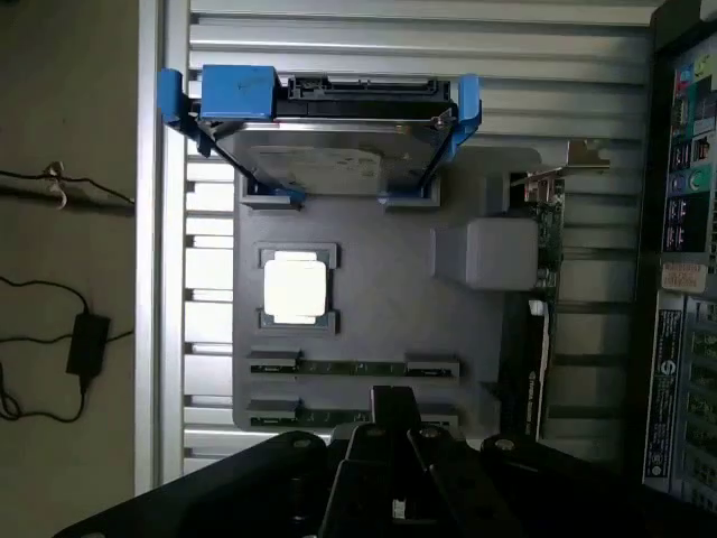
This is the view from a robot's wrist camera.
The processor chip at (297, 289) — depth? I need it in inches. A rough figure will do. I'd say 12 in.
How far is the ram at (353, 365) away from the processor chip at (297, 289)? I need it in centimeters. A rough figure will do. That's roughly 7 cm.
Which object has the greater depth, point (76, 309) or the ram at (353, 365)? The more distant is point (76, 309).
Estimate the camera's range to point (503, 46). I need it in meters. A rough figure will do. 0.31 m from the camera.
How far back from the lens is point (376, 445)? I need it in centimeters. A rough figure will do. About 10 cm from the camera.
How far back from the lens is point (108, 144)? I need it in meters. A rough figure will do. Somewhere near 1.18 m.
